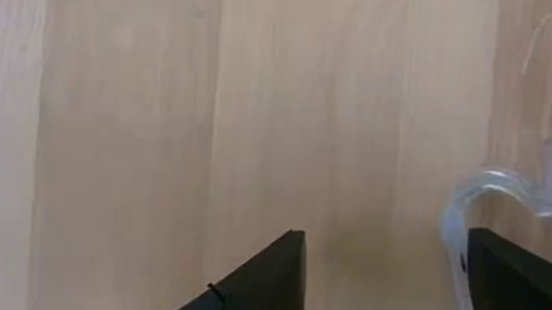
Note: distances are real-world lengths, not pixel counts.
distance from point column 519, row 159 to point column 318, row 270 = 2.2 in
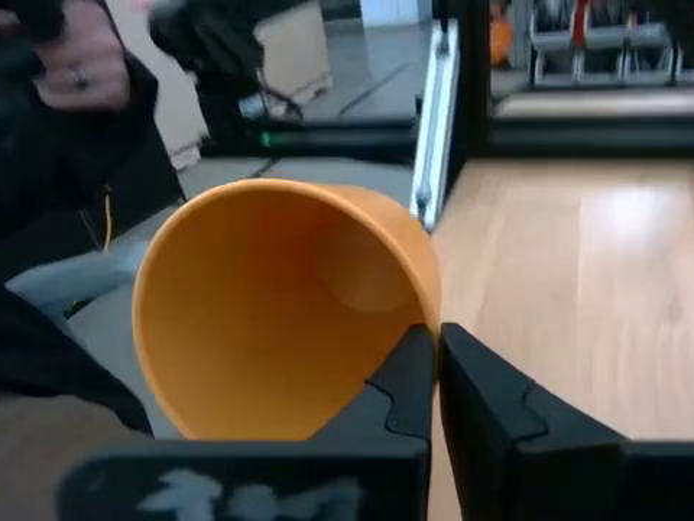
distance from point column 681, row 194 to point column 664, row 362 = 6.4 in
